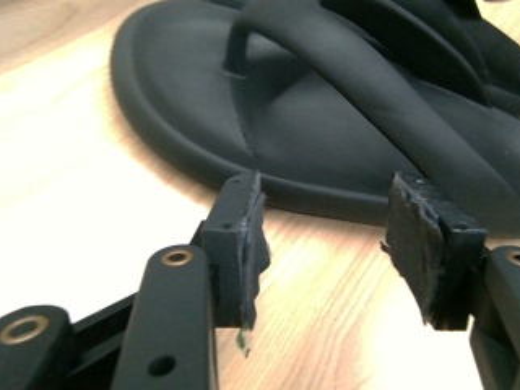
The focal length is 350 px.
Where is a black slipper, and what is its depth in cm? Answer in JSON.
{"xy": [306, 111], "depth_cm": 18.3}
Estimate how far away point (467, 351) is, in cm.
17.6
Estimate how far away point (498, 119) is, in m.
0.229
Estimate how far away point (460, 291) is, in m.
0.079
